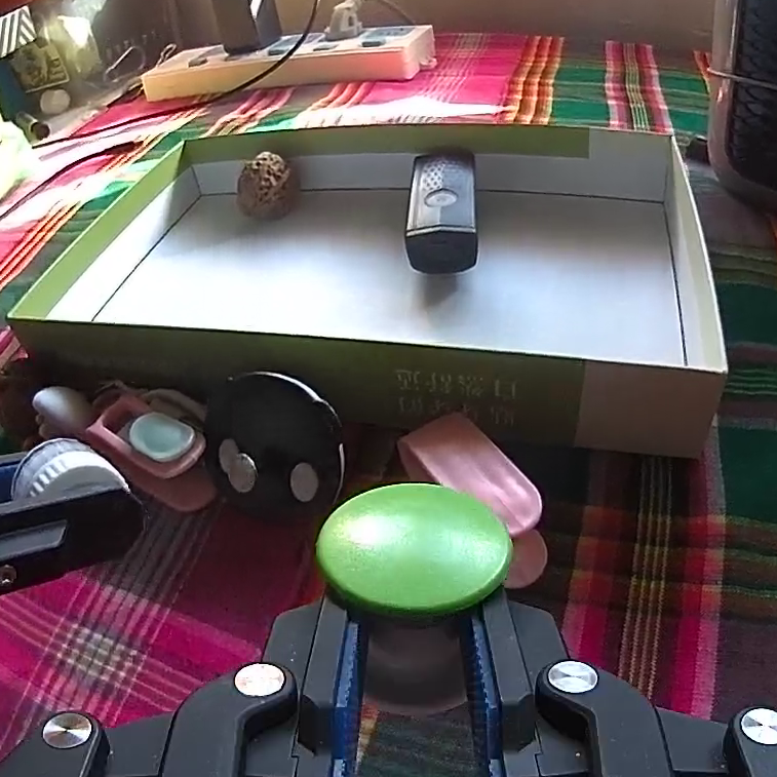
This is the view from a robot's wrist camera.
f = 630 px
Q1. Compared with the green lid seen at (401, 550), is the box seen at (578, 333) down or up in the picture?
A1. up

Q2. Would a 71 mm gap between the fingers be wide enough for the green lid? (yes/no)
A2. yes

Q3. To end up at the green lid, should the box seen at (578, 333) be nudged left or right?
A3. left

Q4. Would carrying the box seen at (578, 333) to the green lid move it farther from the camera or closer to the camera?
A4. closer

